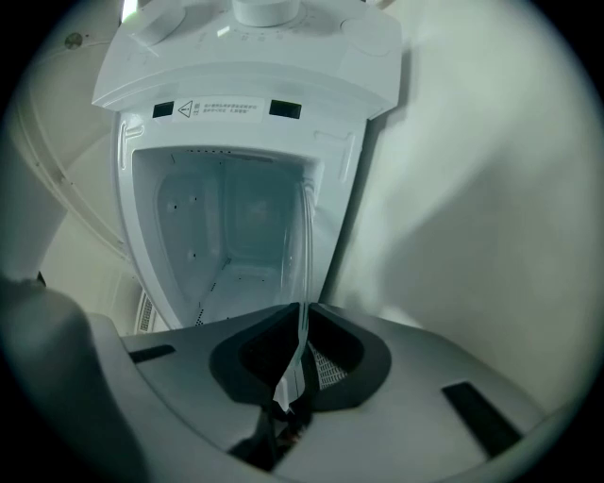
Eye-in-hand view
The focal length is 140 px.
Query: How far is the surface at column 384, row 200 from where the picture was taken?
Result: 10.3cm
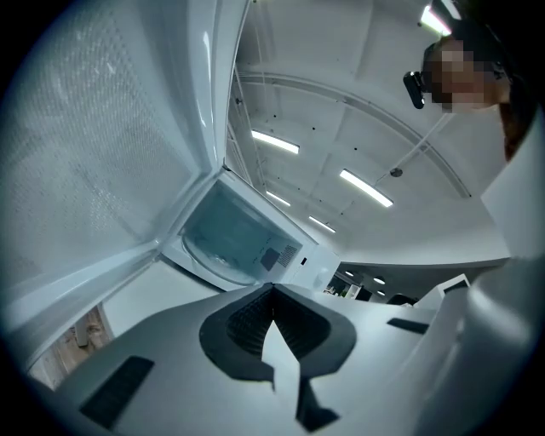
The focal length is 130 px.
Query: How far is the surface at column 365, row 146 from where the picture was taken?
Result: 207.1cm
